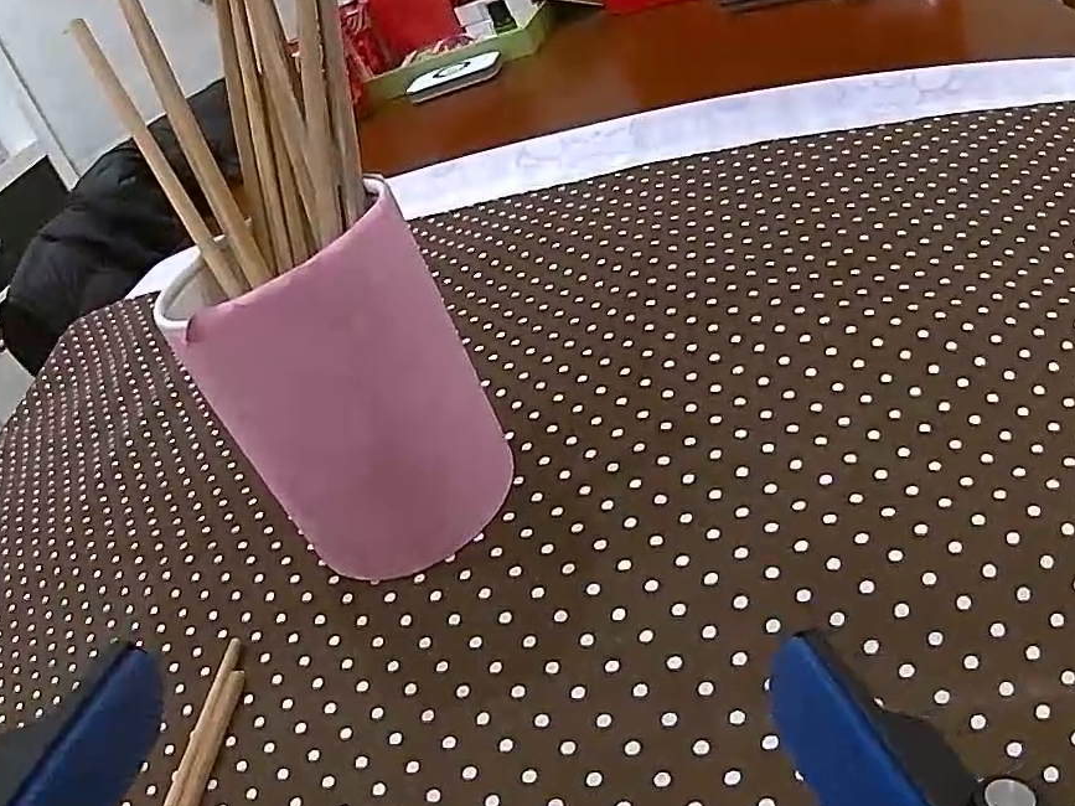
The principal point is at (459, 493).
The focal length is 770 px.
[request] What are the coordinates, in cm, of the pink cup in a camera-centered frame with axes x right, y down, z forward?
[reply] (-3.5, -1.2, 20.8)
